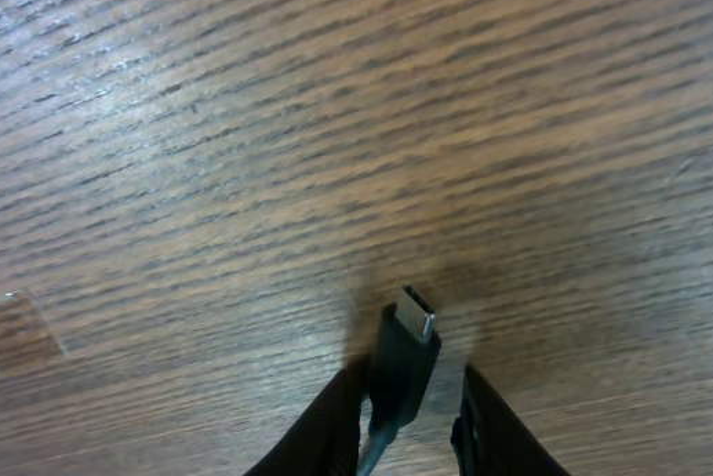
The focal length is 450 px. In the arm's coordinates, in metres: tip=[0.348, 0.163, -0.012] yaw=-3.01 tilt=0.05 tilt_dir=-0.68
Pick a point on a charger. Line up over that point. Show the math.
Charger: at (406, 355)
Where the gripper would land: (408, 390)
Error right in the picture: about 0.000 m
Error up in the picture: about 0.012 m
Picture right, in the arm's axes = (cos(yaw), sin(yaw)) = (cos(-3.01), sin(-3.01)) = (-0.991, -0.131)
Picture up, in the arm's axes = (-sin(yaw), cos(yaw)) = (0.131, -0.991)
Move = error right * picture right + error up * picture up = 0.000 * (-0.991, -0.131) + 0.012 * (0.131, -0.991) = (0.002, -0.012) m
Goal = tip + move = (0.348, 0.163) + (0.002, -0.012) = (0.350, 0.151) m
Distance to move = sqrt(0.002^2 + (-0.012)^2) = 0.012 m
Lined up before the move (within 0.02 m)? 0.012 < 0.02, so yes
